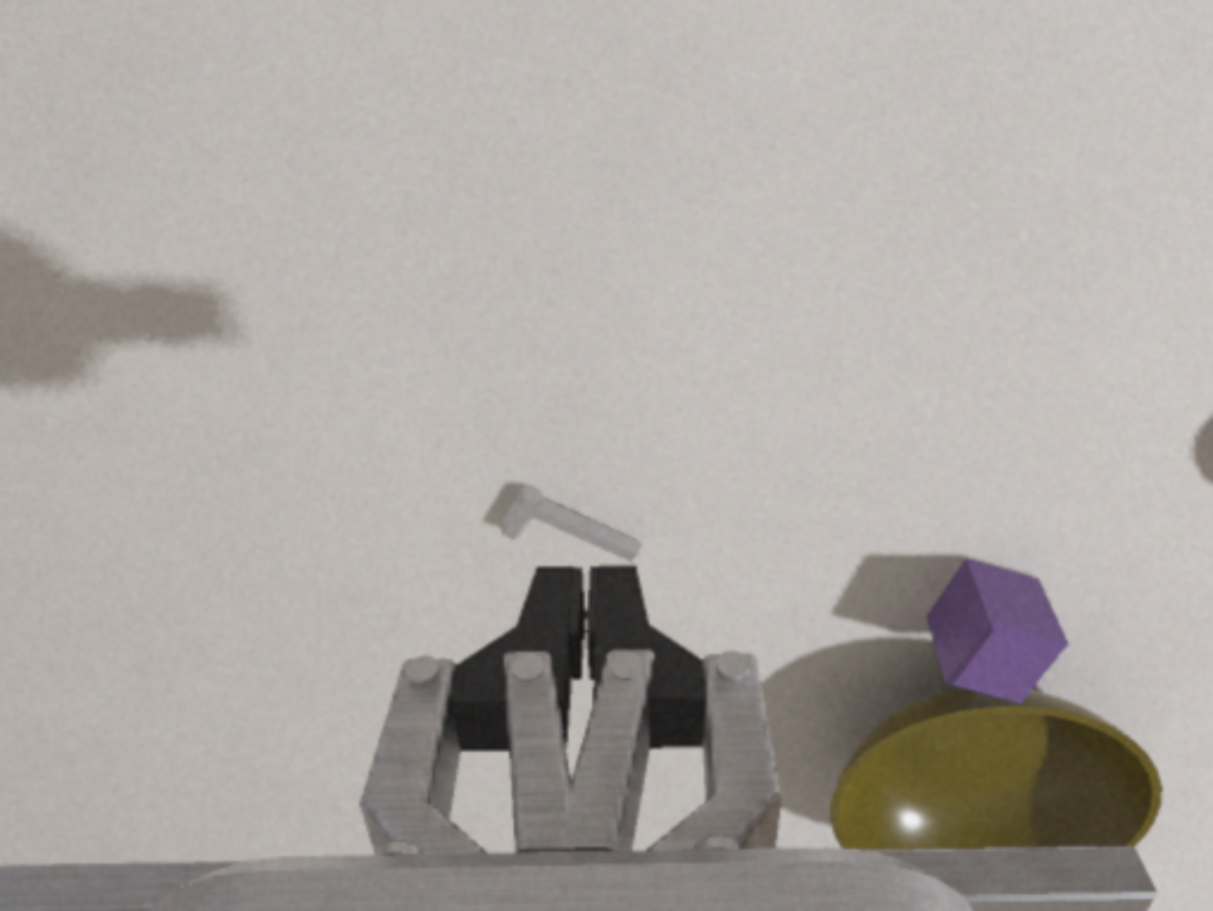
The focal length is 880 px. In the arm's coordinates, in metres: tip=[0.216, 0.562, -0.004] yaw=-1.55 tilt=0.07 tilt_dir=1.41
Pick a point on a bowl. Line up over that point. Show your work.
Bowl: at (995, 778)
Where the gripper would land: (627, 329)
Error right in the image ≈ 0.125 m
Error up in the image ≈ -0.176 m
Image right, in the arm's axes = (cos(yaw), sin(yaw)) = (cos(-1.55), sin(-1.55)) = (0.021, -1.000)
Image up, in the arm's axes = (-sin(yaw), cos(yaw)) = (1.000, 0.021)
Move = error right * image right + error up * image up = 0.125 * (0.021, -1.000) + (-0.176) * (1.000, 0.021) = (-0.173, -0.129) m
Goal = tip + move = (0.216, 0.562) + (-0.173, -0.129) = (0.043, 0.433) m
Length of the move = sqrt((-0.173)^2 + (-0.129)^2) = 0.216 m
Lined up before moving (within 0.02 m)? 0.216 >= 0.02, so no
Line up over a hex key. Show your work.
Hex key: at (567, 524)
Where the gripper would land: (627, 329)
Error right in the image ≈ -0.019 m
Error up in the image ≈ -0.062 m
Image right, in the arm's axes = (cos(yaw), sin(yaw)) = (cos(-1.55), sin(-1.55)) = (0.021, -1.000)
Image up, in the arm's axes = (-sin(yaw), cos(yaw)) = (1.000, 0.021)
Move = error right * image right + error up * image up = -0.019 * (0.021, -1.000) + (-0.062) * (1.000, 0.021) = (-0.062, 0.018) m
Goal = tip + move = (0.216, 0.562) + (-0.062, 0.018) = (0.154, 0.580) m
Length of the move = sqrt((-0.062)^2 + 0.018^2) = 0.065 m
Lined up before moving (within 0.02 m)? 0.065 >= 0.02, so no
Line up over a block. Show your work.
Block: at (995, 631)
Where the gripper would land: (627, 329)
Error right in the image ≈ 0.100 m
Error up in the image ≈ -0.077 m
Image right, in the arm's axes = (cos(yaw), sin(yaw)) = (cos(-1.55), sin(-1.55)) = (0.021, -1.000)
Image up, in the arm's axes = (-sin(yaw), cos(yaw)) = (1.000, 0.021)
Move = error right * image right + error up * image up = 0.100 * (0.021, -1.000) + (-0.077) * (1.000, 0.021) = (-0.075, -0.102) m
Goal = tip + move = (0.216, 0.562) + (-0.075, -0.102) = (0.141, 0.460) m
Length of the move = sqrt((-0.075)^2 + (-0.102)^2) = 0.127 m
Lined up before moving (within 0.02 m)? 0.127 >= 0.02, so no
